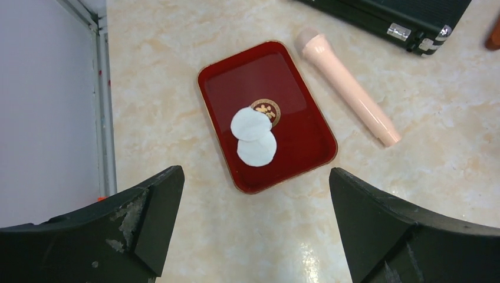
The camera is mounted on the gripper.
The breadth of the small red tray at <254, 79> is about 168 mm.
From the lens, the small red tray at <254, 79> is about 450 mm away.
